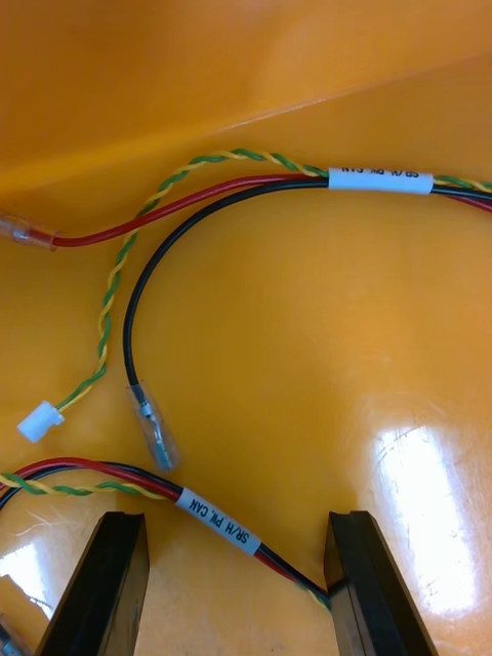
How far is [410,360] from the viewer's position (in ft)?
0.321

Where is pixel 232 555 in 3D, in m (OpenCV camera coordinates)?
(-0.001, 0.059, 0.103)

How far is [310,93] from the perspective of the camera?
0.088m

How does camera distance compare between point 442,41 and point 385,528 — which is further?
point 385,528

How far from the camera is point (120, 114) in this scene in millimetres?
79

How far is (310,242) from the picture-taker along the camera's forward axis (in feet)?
0.311

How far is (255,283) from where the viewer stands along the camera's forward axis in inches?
3.78

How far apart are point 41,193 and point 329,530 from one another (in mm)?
106

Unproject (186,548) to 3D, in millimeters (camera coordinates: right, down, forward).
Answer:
(-13, 57, 103)

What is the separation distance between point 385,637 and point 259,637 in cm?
4.9

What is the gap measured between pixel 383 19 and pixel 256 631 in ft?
0.464

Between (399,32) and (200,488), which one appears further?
(200,488)

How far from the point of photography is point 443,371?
0.098 meters

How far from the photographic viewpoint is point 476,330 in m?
0.097

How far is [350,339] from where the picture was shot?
9.7 centimetres

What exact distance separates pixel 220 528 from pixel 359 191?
88mm

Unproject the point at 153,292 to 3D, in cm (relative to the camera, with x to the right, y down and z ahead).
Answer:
(-2.0, -0.8, 9.6)

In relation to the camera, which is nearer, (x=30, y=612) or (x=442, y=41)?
(x=442, y=41)

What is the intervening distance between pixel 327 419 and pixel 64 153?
0.086 metres

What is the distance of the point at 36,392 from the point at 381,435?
0.086 metres

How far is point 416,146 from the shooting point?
9.3 centimetres
